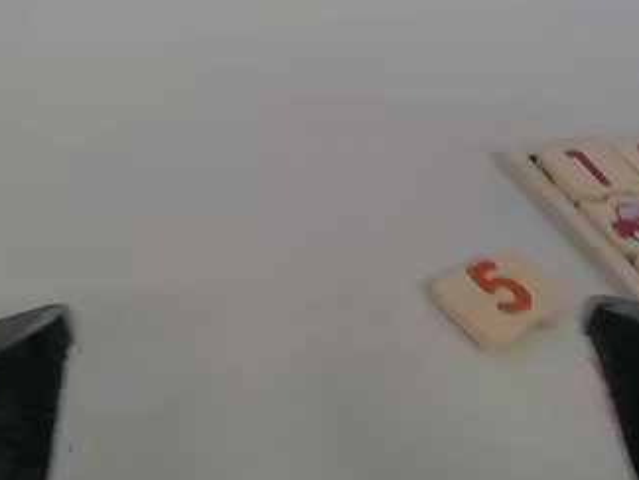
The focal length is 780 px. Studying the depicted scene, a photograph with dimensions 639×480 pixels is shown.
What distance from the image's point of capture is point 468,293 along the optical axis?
22.9cm

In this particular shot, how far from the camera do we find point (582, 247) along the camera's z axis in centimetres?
26.2

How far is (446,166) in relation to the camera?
0.280 m

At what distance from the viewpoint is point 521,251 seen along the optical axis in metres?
0.255

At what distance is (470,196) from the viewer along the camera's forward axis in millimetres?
270

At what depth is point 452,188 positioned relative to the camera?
27.0 cm

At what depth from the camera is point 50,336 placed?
0.303ft
